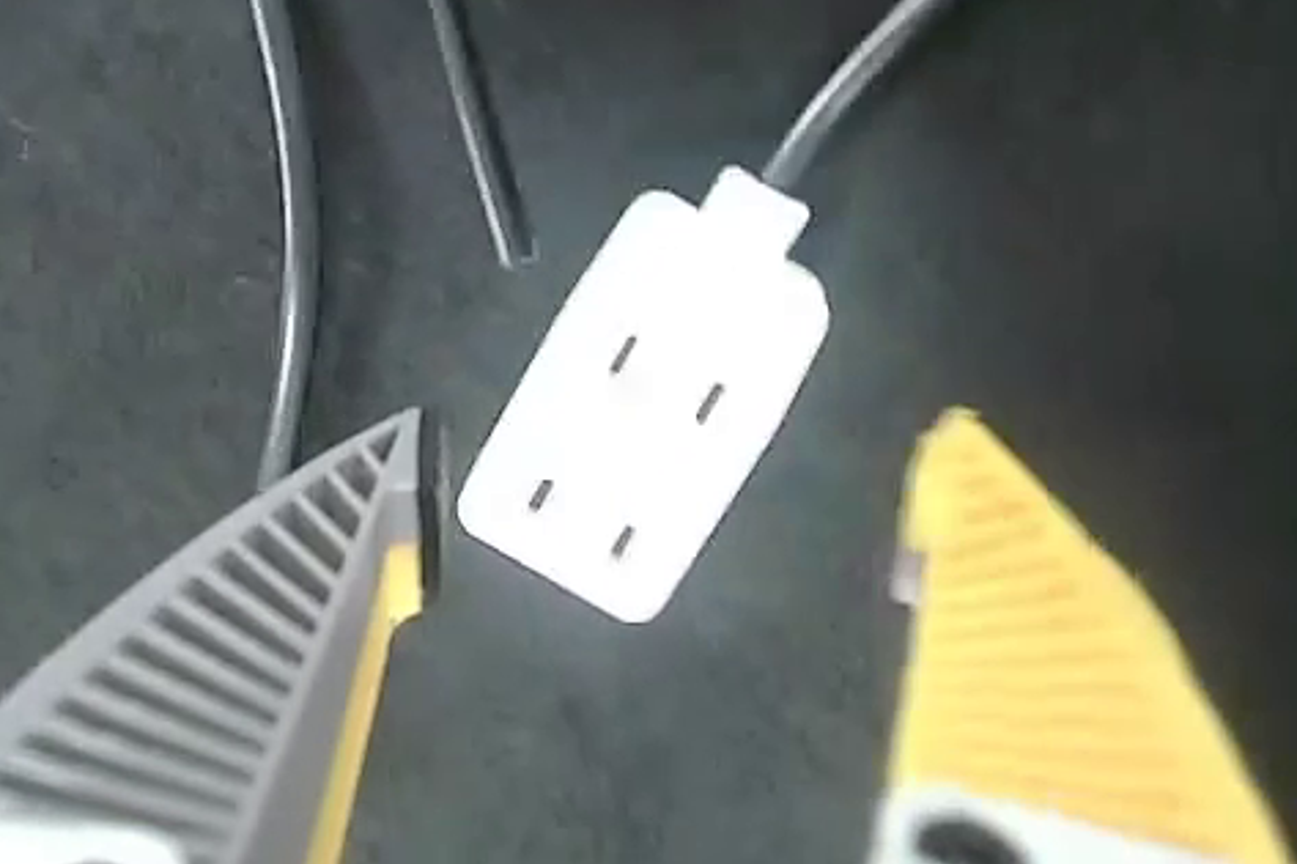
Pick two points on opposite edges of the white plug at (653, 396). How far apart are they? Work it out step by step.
Actual size ≈ 5.5 cm
Opposite edges: (549, 576), (773, 190)
Apparent size = √((773 − 549)² + (576 − 190)²) = 446 px
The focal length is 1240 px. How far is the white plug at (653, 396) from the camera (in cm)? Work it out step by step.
Distance from the camera = focal length × actual size ÷ apparent size = 1240 × 5.5 ÷ 446 = 15.3 cm
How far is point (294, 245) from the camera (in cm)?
17.3
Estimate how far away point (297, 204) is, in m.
0.17
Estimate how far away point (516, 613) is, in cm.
18.2
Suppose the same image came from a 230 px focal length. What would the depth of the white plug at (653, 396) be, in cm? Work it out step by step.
Distance from the camera = focal length × actual size ÷ apparent size = 230 × 5.5 ÷ 446 = 2.8 cm
